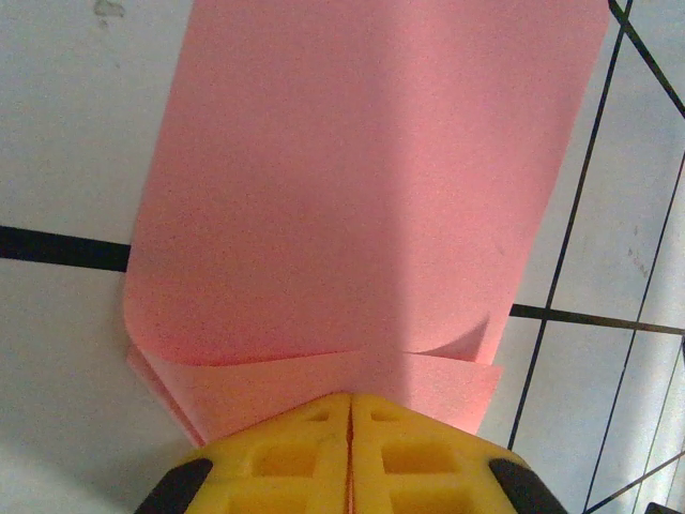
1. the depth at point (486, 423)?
Approximately 13.5 centimeters.
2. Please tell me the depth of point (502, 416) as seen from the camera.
Somewhere near 14.0 centimeters.
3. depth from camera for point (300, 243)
Somewhere near 7.8 centimeters.
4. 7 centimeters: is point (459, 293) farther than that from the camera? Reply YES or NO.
YES.
